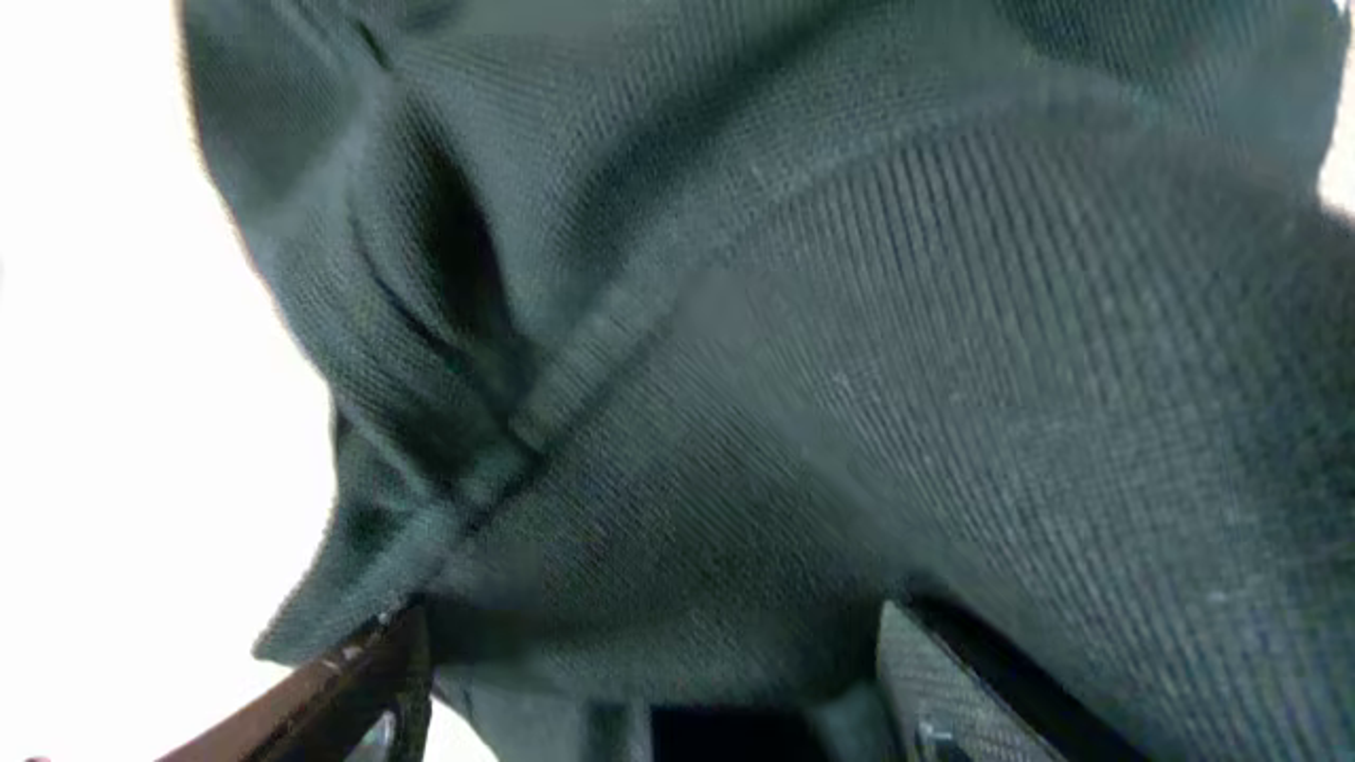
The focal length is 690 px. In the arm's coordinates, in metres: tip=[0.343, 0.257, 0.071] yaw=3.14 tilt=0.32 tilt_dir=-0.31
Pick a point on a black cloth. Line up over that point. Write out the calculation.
Black cloth: pixel (816, 303)
Spot straight below the gripper: (672, 624)
Gap right in the picture ≈ 0.017 m
Gap up in the picture ≈ 0.048 m
Picture right, in the arm's axes = (cos(yaw), sin(yaw)) = (cos(3.14), sin(3.14)) = (-1.000, 0.002)
Picture up, in the arm's axes = (-sin(yaw), cos(yaw)) = (-0.002, -1.000)
Move = gap right × picture right + gap up × picture up = 0.017 × (-1.000, 0.002) + 0.048 × (-0.002, -1.000) = (-0.017, -0.048) m
New position = tip + move = (0.343, 0.257) + (-0.017, -0.048) = (0.326, 0.209) m
Distance to move = √((-0.017)² + (-0.048)²) = 0.051 m
Lined up before moving (within 0.02 m)? 0.051 ≥ 0.02, so no
